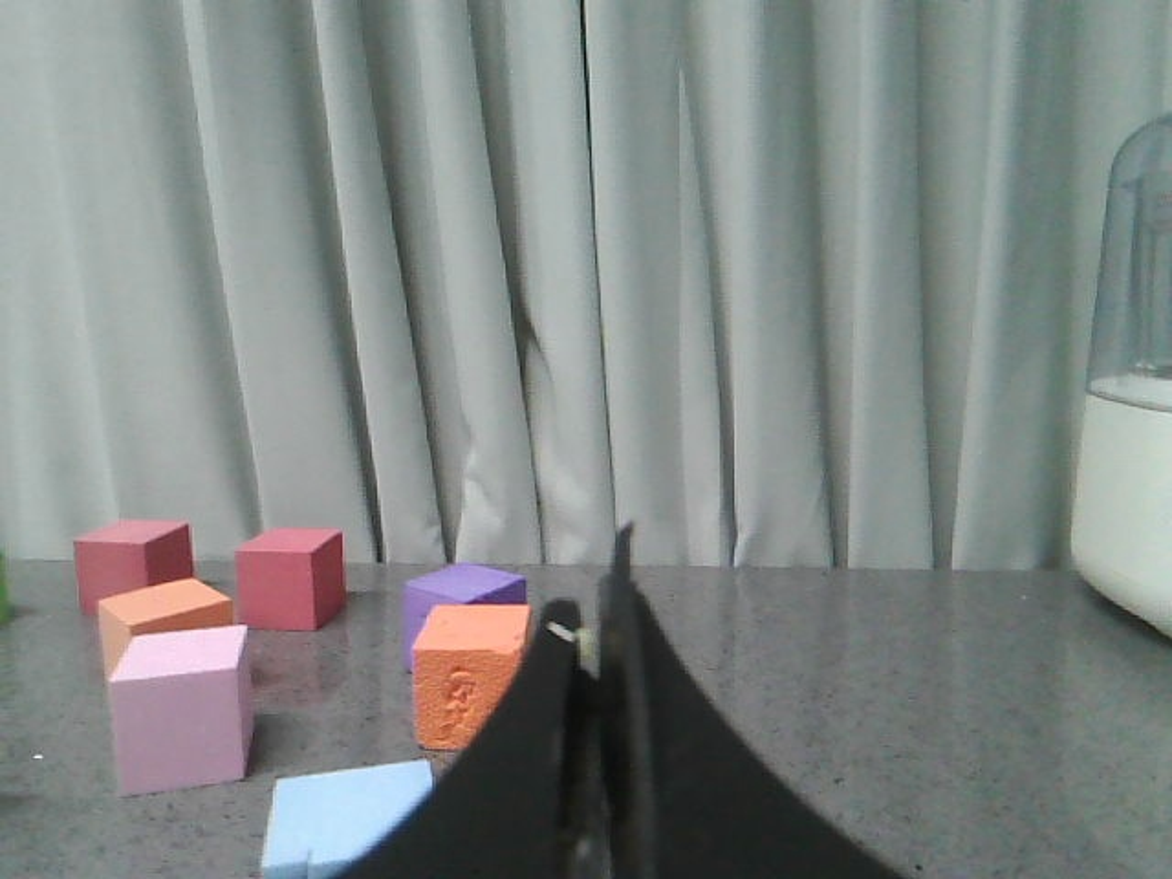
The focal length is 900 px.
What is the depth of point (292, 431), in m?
0.808
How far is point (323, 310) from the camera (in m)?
0.798
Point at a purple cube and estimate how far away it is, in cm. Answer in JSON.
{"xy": [458, 585], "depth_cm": 58.4}
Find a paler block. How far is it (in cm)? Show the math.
Pixel: (180, 685)
Edges: (174, 633), (189, 786)
Span in pixels = sqrt((189 - 174)^2 + (786 - 633)^2) = 154 px
Actual span ≈ 8.0 cm
Depth = focal length * actual span / span in pixels = 900 * 8.0 / 154 = 46.8 cm
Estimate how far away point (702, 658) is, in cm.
61.3
